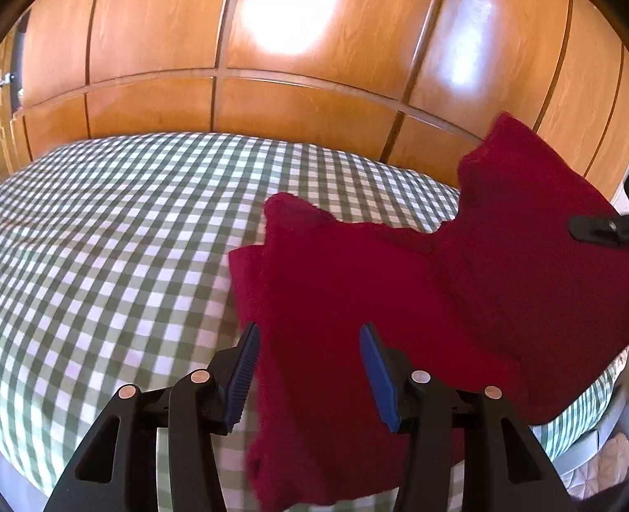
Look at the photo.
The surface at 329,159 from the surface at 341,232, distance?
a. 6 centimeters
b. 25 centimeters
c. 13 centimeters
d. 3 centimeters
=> b. 25 centimeters
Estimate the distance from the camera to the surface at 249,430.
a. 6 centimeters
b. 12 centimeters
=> b. 12 centimeters
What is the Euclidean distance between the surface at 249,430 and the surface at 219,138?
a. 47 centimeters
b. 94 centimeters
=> a. 47 centimeters
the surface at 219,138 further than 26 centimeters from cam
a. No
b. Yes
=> b. Yes
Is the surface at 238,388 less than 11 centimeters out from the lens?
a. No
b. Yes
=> b. Yes
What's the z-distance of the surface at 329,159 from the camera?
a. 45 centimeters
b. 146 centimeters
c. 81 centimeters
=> a. 45 centimeters
